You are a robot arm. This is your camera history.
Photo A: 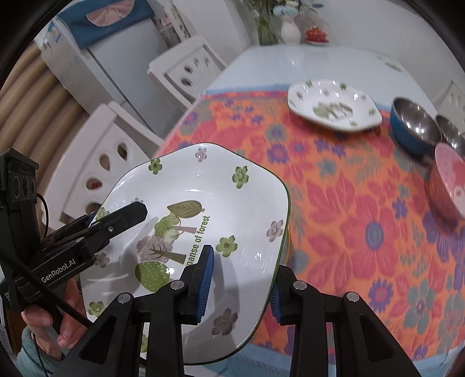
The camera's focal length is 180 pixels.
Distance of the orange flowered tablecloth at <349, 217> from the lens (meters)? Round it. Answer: 0.20 metres.
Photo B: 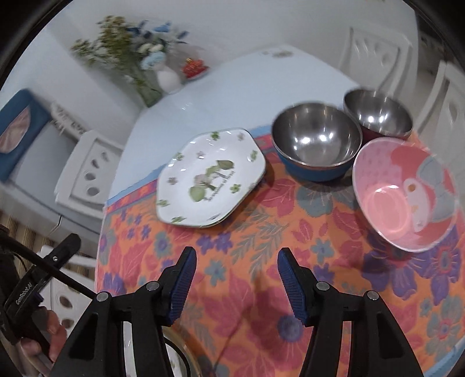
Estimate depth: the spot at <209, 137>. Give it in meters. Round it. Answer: 0.31 metres.
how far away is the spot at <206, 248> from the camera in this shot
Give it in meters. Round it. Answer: 0.24 metres.
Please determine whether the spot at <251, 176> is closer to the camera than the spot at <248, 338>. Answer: No.
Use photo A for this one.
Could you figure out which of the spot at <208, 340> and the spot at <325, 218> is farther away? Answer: The spot at <325, 218>.
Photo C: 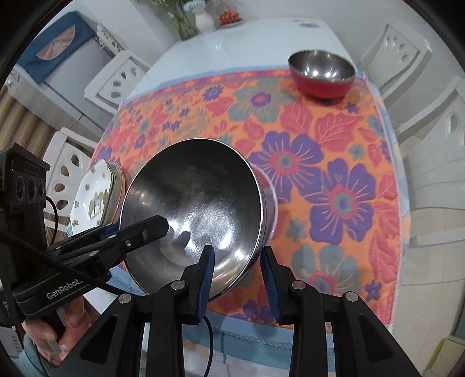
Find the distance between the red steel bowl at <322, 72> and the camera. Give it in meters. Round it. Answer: 0.23 metres.
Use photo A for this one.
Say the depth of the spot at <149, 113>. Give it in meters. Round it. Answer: 0.88 metres.
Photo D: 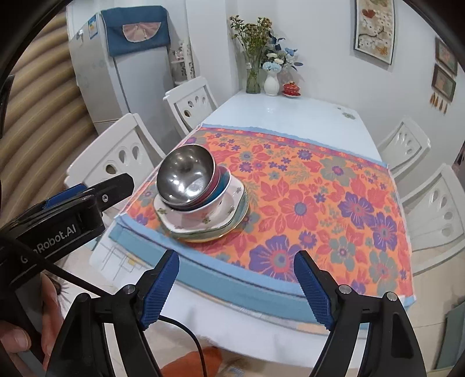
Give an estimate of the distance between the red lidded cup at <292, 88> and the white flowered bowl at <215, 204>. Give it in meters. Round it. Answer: 0.94 metres.
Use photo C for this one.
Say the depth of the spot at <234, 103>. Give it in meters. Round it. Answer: 0.30 metres.
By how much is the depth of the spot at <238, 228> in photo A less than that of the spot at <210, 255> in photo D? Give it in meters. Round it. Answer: 0.19 metres.
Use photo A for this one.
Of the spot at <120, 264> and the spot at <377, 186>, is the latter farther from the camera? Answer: Yes.
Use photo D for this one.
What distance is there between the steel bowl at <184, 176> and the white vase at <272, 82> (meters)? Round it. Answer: 0.90 metres.
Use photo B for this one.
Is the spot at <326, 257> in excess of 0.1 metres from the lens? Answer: Yes.
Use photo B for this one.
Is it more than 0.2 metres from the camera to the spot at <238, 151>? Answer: Yes.
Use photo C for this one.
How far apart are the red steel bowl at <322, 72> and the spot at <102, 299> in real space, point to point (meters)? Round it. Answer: 0.64 metres.
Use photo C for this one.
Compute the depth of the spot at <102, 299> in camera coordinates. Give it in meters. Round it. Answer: 0.28 metres.
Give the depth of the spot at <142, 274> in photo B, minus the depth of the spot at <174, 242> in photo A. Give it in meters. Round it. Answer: 0.11 metres.
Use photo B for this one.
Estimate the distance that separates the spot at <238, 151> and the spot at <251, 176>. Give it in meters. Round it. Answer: 0.06 metres.
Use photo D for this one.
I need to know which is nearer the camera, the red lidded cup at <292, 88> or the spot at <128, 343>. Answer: The spot at <128, 343>.
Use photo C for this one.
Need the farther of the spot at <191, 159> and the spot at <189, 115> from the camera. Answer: The spot at <189, 115>.
